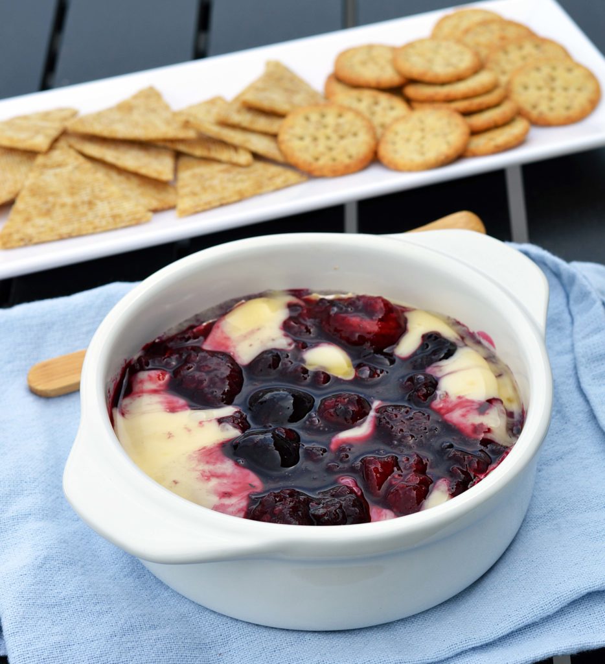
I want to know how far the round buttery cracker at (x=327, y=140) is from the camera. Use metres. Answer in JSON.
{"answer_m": 0.698}
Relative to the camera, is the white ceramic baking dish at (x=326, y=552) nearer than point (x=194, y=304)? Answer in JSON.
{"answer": true}
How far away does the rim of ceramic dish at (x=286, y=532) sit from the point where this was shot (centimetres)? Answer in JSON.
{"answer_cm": 40.7}
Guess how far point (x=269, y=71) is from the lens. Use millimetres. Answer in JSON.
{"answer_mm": 763}
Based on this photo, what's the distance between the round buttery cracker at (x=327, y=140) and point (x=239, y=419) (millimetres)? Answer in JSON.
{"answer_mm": 265}
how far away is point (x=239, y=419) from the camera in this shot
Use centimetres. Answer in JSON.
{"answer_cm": 46.8}
